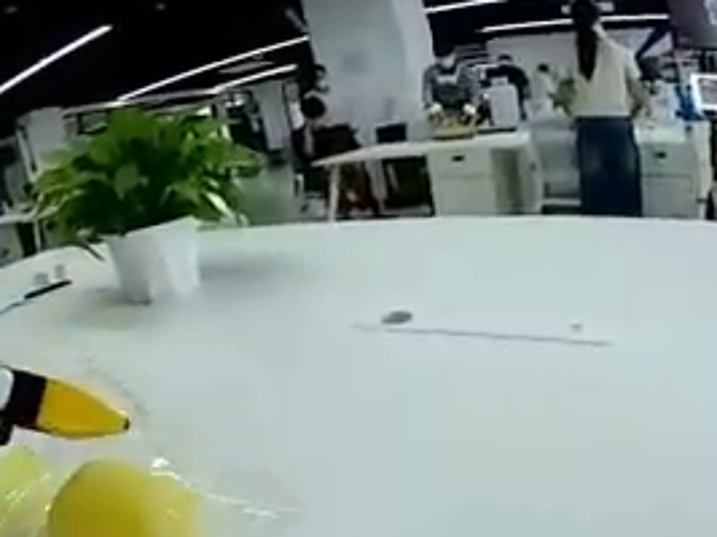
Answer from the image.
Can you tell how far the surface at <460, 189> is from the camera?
328 centimetres
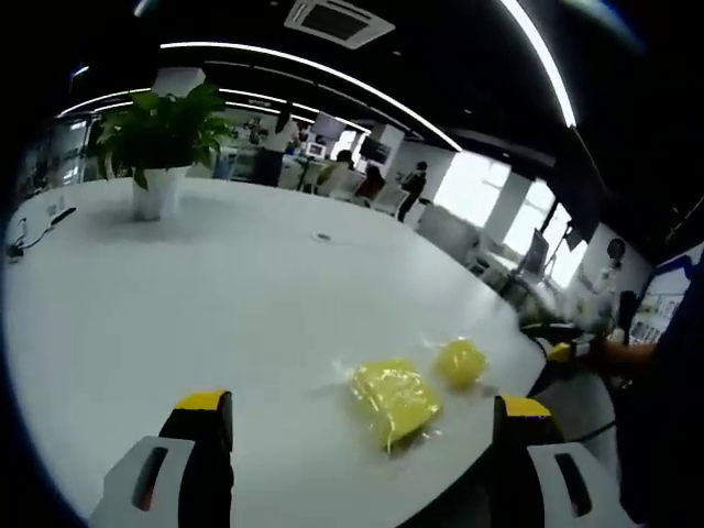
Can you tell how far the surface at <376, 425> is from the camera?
21 centimetres
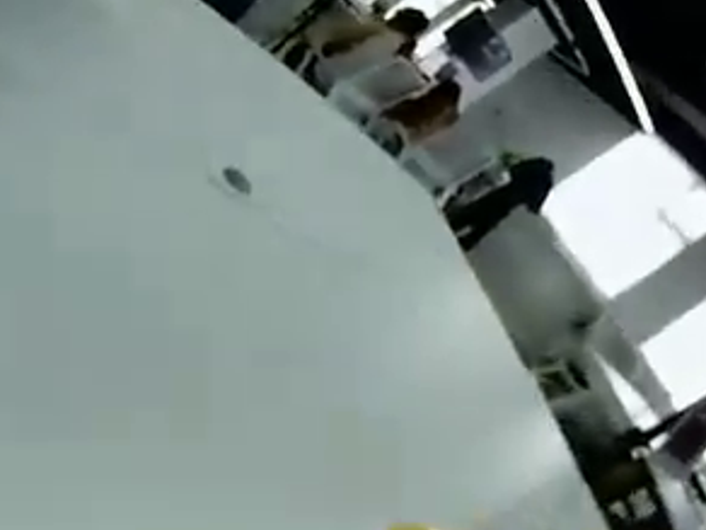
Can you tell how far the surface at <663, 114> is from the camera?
448 centimetres
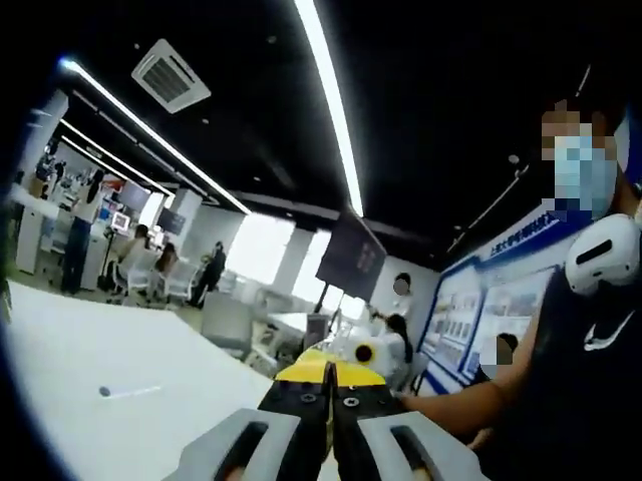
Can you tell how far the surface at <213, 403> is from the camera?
47 centimetres
